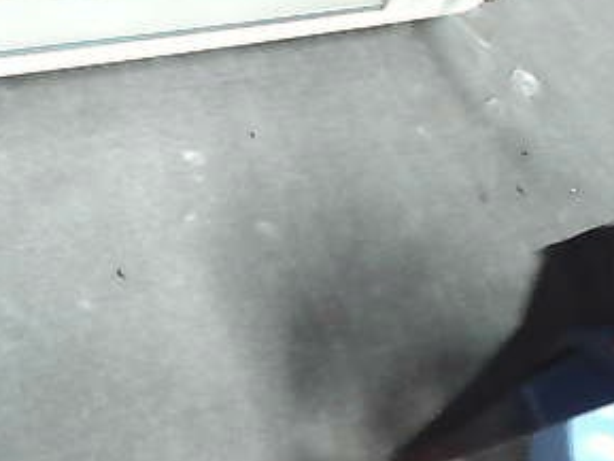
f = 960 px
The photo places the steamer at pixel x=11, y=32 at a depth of 35 cm.
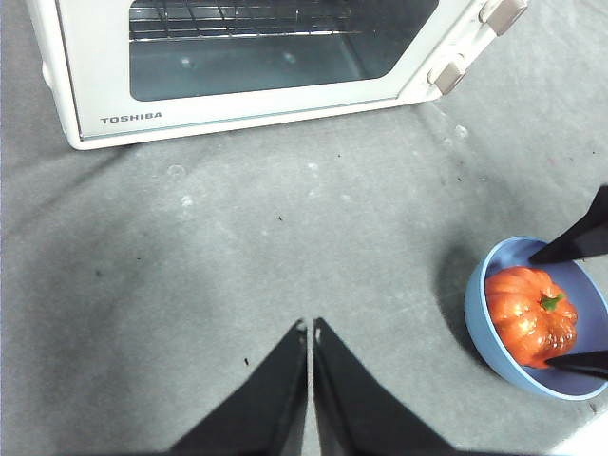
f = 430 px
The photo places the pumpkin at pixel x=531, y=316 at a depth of 34 cm.
